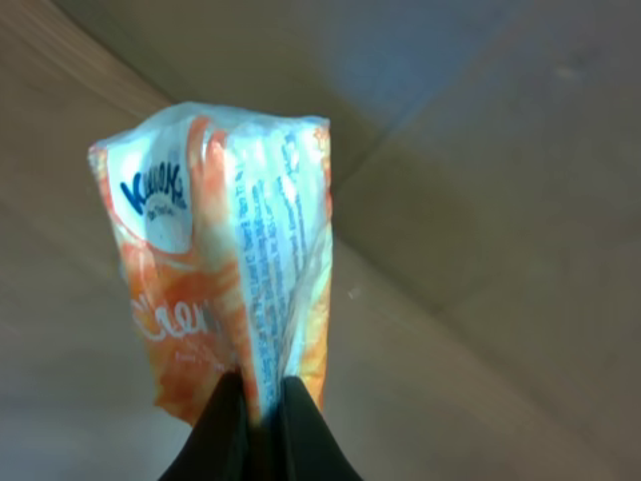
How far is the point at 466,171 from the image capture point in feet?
0.98

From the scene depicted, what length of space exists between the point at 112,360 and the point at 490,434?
1.025 feet

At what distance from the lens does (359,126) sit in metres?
0.32

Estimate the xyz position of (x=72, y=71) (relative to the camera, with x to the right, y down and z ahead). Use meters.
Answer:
(-0.214, -0.146, 0.351)

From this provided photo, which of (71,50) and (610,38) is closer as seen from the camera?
(610,38)

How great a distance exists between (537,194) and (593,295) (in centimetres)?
9.2

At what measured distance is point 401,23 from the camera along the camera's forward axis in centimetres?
25.2

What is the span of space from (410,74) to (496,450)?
0.31m

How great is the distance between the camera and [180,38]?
34.2cm

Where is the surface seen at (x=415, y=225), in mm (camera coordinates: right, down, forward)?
(75, -12, 355)

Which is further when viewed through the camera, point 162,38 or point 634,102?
point 162,38

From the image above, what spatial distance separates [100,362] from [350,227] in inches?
9.09

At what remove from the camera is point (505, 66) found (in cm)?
24.2

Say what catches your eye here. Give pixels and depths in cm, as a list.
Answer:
- orange tissue pack (226, 254): 7.9 cm

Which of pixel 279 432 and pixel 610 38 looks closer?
pixel 279 432

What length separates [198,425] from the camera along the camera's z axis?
0.07 meters

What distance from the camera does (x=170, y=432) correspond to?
276 millimetres

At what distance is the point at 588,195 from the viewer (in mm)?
270
